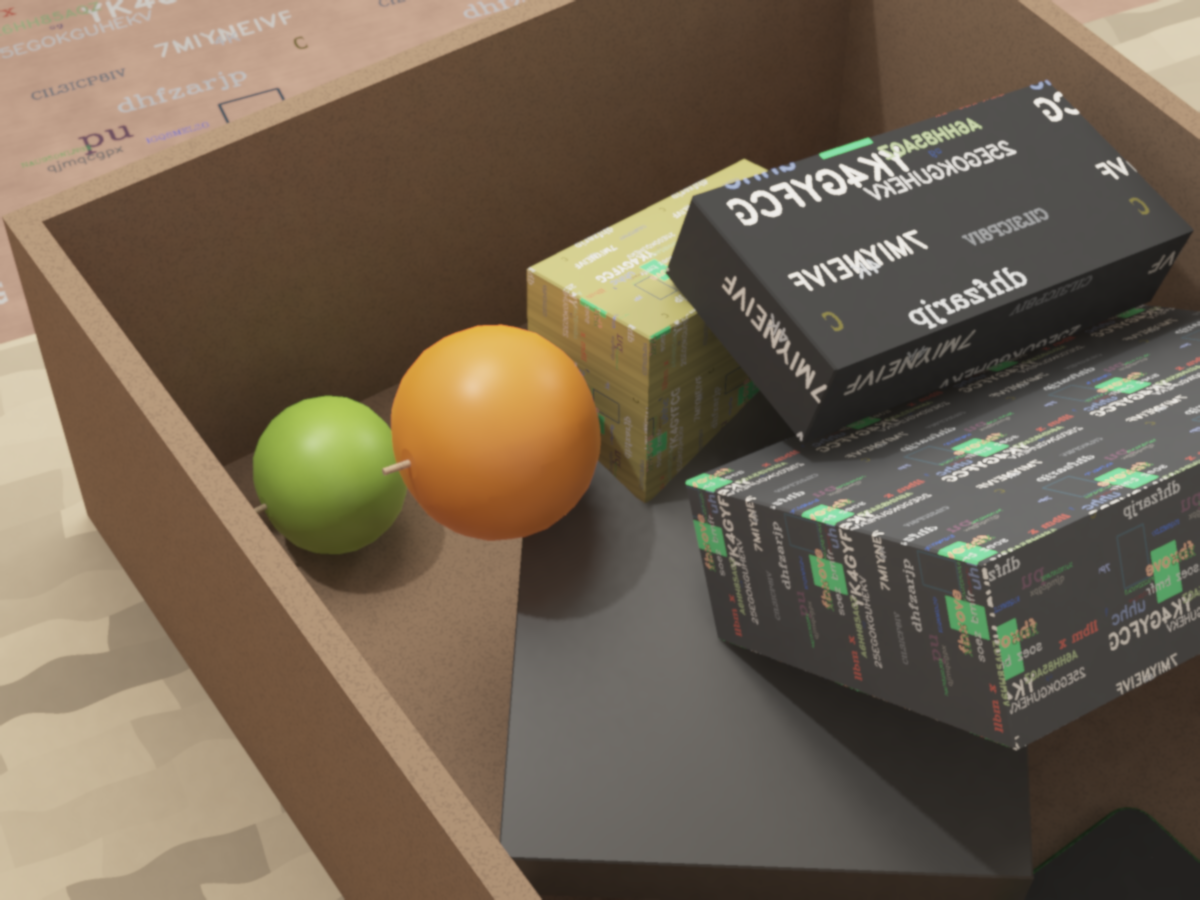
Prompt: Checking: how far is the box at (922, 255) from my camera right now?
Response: 769 mm.

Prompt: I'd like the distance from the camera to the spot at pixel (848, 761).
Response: 764 mm.

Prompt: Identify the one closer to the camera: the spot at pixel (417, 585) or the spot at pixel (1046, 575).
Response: The spot at pixel (1046, 575).

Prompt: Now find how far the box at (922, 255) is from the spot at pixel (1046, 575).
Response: 158 mm.

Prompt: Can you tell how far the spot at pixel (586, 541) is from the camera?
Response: 808 mm.

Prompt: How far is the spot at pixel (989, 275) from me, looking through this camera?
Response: 770 mm.

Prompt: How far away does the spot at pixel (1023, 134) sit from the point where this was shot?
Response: 824 mm.

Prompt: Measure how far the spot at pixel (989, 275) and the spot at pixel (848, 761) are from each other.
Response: 178 mm.

